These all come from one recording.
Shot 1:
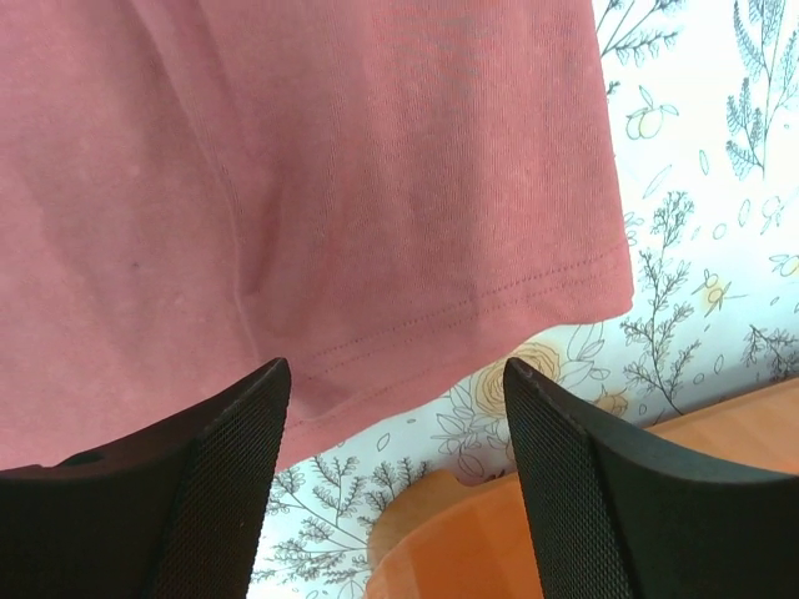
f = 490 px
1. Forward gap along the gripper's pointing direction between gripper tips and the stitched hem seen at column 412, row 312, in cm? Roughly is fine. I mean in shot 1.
The stitched hem seen at column 412, row 312 is 3 cm ahead.
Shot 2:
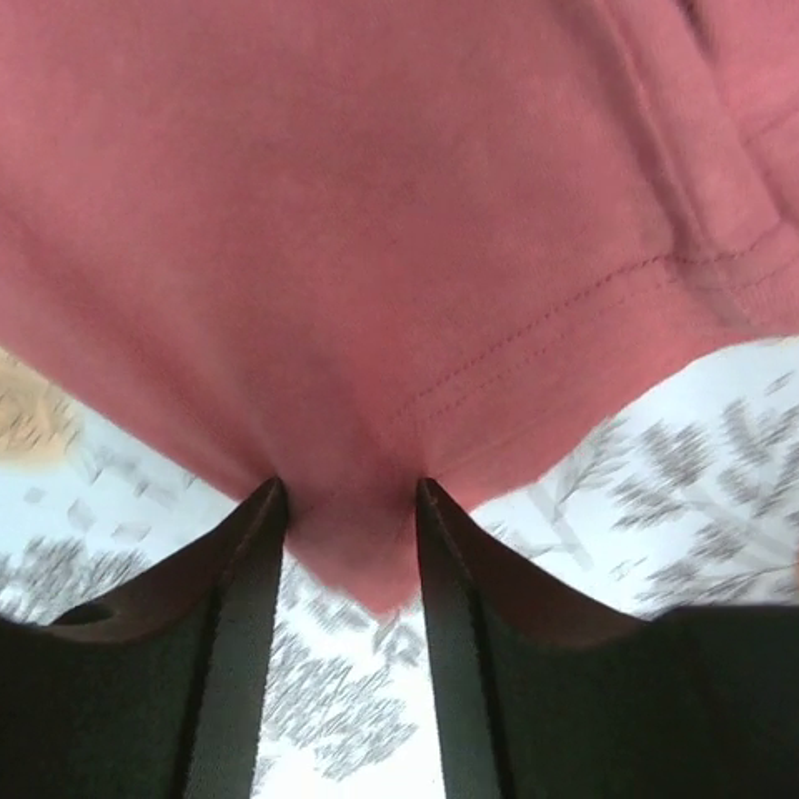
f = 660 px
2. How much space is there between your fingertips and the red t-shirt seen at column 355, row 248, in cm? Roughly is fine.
6 cm away.
